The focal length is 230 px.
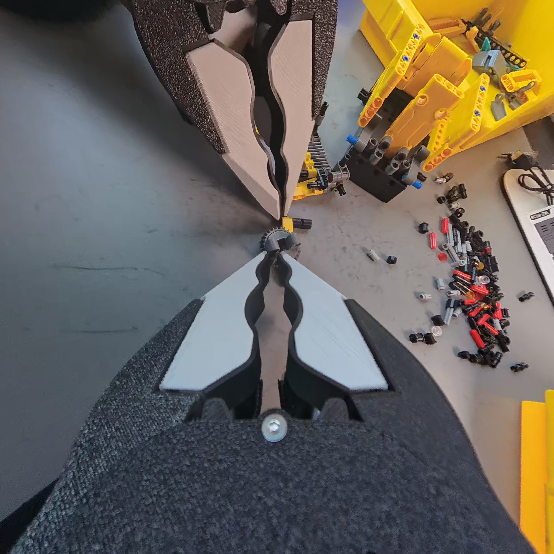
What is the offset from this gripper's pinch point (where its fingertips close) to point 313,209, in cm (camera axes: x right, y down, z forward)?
(3.0, -4.2, 4.1)

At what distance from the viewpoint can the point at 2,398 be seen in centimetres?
11.4

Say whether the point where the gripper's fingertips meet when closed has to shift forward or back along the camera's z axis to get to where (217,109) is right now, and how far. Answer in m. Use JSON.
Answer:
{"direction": "back", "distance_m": 0.040}

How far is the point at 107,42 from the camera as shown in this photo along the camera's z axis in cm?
17.9

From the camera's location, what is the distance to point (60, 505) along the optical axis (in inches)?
1.71

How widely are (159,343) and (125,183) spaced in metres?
0.134

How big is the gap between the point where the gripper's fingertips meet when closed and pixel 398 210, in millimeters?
142

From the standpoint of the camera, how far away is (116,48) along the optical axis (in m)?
0.180

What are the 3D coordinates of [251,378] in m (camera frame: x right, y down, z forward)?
(-0.008, 0.032, 0.072)

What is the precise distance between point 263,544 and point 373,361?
4.9 centimetres

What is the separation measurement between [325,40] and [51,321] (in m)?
0.205

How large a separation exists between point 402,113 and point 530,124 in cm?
33.2

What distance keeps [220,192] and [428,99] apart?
152mm

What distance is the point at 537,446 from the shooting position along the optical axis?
177 millimetres

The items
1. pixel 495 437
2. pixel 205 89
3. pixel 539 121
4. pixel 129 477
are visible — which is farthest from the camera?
pixel 539 121

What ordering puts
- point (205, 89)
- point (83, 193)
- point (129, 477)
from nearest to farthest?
1. point (129, 477)
2. point (205, 89)
3. point (83, 193)

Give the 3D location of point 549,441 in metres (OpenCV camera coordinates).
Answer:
(0.191, 0.116, 0.163)

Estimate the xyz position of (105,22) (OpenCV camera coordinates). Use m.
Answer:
(-0.135, -0.200, 0.183)

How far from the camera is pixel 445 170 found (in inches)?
9.96

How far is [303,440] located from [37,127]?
23.0cm

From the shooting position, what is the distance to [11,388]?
0.380 ft

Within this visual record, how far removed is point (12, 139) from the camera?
14.4 centimetres

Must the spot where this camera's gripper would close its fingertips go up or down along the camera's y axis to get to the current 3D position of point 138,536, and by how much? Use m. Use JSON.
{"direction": "down", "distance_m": 0.057}

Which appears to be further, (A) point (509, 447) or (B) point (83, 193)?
(A) point (509, 447)

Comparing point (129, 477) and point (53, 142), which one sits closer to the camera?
point (129, 477)

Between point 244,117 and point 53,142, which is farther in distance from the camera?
point 53,142

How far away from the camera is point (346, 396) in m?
0.062
